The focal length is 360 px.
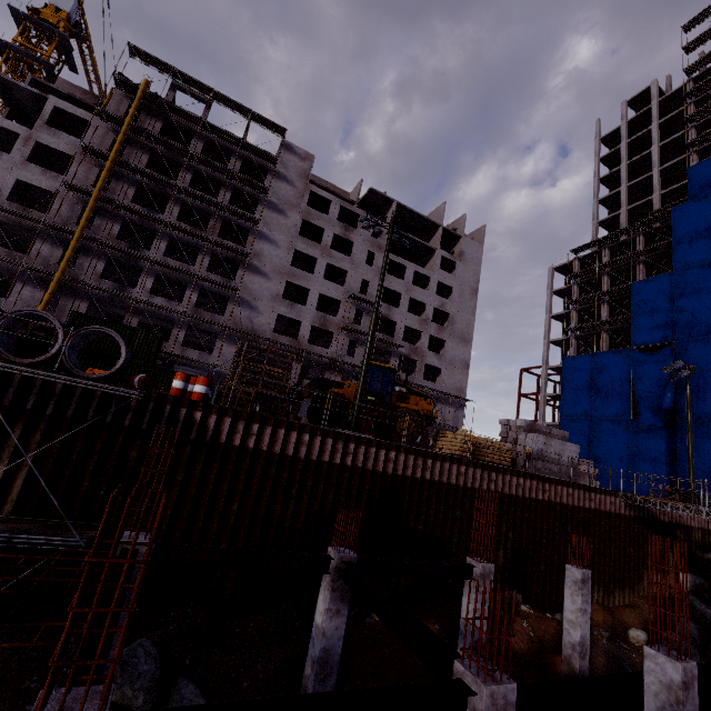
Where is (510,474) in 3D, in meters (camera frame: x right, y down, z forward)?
(8.00, 6.17, 18.36)

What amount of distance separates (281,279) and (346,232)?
1073 cm

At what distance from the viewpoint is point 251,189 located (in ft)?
129

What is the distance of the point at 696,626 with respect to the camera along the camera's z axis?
1878 cm

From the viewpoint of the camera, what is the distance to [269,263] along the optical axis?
3900 cm

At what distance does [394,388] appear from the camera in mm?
19734

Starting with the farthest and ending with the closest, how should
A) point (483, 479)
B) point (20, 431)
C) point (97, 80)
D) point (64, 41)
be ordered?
point (97, 80) > point (64, 41) > point (483, 479) > point (20, 431)

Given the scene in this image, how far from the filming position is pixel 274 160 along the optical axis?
3991 centimetres

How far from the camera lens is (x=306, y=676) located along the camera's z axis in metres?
8.84

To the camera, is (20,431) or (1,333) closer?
(20,431)

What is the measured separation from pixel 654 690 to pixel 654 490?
36.4 meters

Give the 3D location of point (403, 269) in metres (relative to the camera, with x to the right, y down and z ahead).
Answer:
(6.70, -11.94, 49.28)

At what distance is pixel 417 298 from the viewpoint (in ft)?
155

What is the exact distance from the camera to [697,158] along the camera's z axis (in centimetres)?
4478

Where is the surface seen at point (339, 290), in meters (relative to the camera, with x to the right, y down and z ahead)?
(-1.92, -7.74, 42.34)

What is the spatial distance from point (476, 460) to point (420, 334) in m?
31.5

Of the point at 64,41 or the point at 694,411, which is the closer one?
the point at 694,411

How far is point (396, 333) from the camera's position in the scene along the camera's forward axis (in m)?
45.1

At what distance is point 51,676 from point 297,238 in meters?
41.4

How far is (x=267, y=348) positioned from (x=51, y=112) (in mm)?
36710

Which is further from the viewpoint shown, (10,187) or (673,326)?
(673,326)

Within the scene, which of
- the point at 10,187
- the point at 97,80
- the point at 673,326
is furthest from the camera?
the point at 97,80

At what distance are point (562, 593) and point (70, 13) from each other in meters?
76.8
